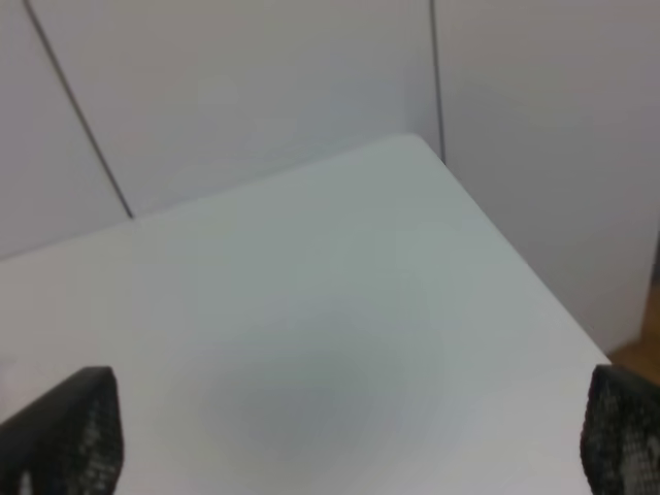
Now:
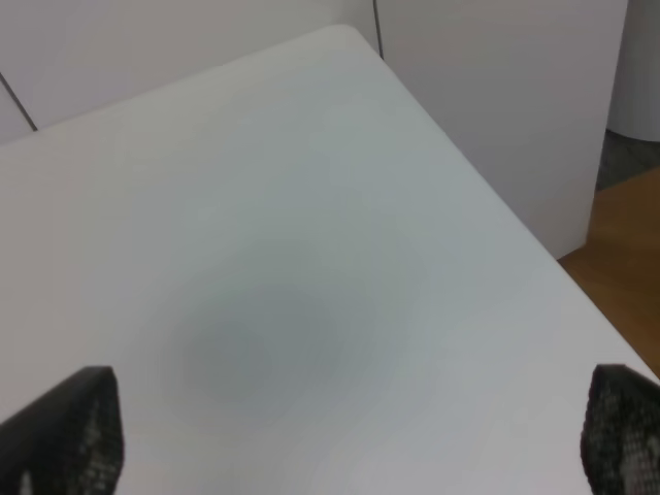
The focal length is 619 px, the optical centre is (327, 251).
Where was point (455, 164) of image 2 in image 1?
[510, 262]
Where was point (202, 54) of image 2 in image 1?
[280, 154]
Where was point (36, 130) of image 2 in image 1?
[131, 217]
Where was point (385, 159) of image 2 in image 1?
[444, 255]
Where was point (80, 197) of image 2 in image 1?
[170, 279]
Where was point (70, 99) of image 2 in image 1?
[163, 191]
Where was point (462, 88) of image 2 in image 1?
[515, 185]
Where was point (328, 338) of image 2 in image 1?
[392, 421]
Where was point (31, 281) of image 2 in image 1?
[125, 353]
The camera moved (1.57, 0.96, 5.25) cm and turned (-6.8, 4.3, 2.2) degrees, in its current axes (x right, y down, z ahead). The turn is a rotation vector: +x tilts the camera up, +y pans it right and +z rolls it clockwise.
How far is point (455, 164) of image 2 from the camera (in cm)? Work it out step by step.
Same point in image 1: (510, 262)
Lens distortion: small
Corrected for the turn = (510, 262) rotated by (6.8, -4.3, -2.2) degrees = (460, 183)
Disparity in y = 183 − 164 = 19 px
Pixels from centre = 183 − 251 = -68 px
Depth = (focal length × move down − pixels from centre × move ahead) / disparity = (619 × 0.96 − (-68) × 5.25) / 19 = (594.24 − (-357)) / 19 = 951.24 / 19 = 50.1 cm
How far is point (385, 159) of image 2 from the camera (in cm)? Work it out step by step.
Same point in image 1: (444, 255)
Lens distortion: small
Corrected for the turn = (444, 255) rotated by (6.8, -4.3, -2.2) degrees = (396, 178)
Disparity in y = 178 − 159 = 19 px
Pixels from centre = 178 − 251 = -73 px
Depth = (focal length × move down − pixels from centre × move ahead) / disparity = (619 × 0.96 − (-73) × 5.25) / 19 = (594.24 − (-383.25)) / 19 = 977.49 / 19 = 51.4 cm
